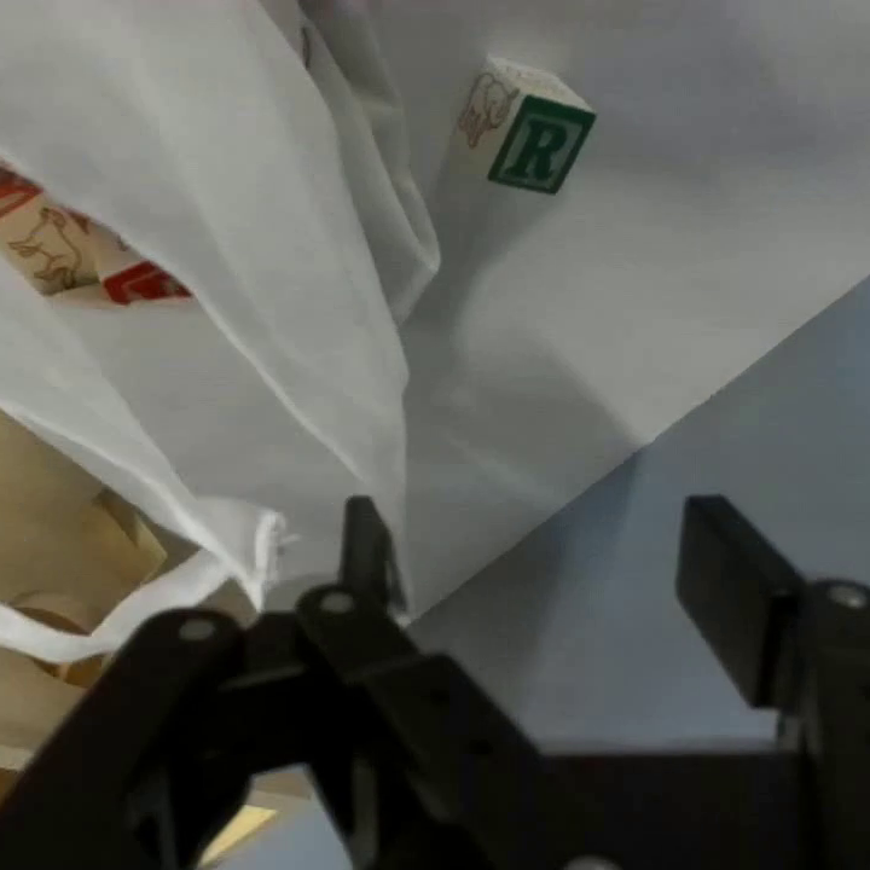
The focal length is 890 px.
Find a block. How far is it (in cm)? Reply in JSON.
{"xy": [525, 122], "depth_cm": 27.8}
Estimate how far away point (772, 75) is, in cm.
32.8
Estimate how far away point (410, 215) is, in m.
0.287
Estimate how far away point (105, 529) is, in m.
0.324
